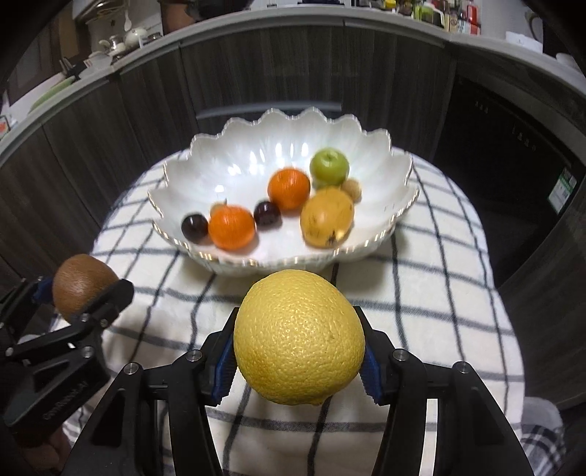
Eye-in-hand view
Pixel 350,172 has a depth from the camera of 0.280 m.
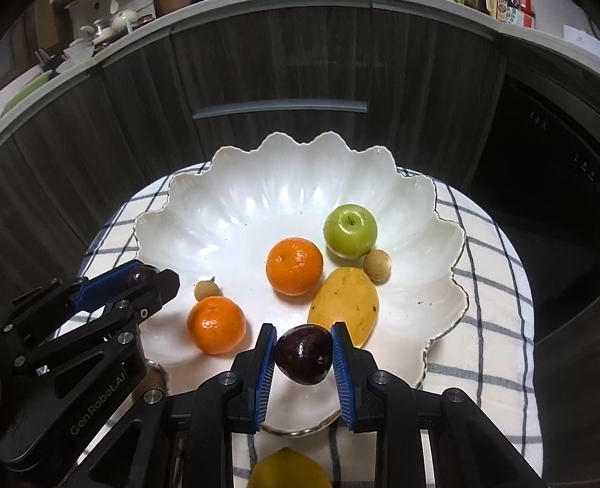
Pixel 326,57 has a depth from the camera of 0.564 m.
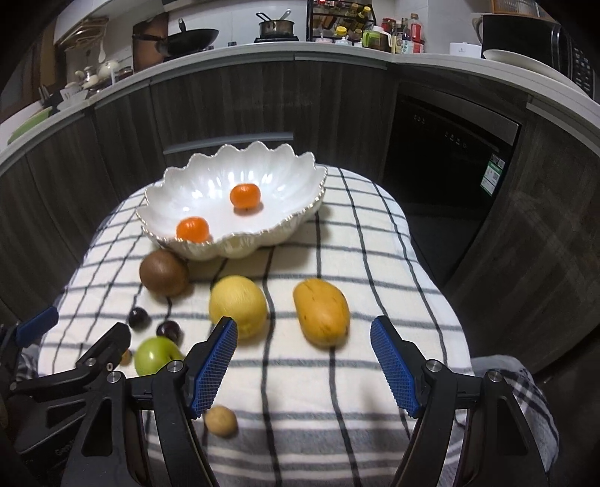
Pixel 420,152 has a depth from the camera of 0.623 m.
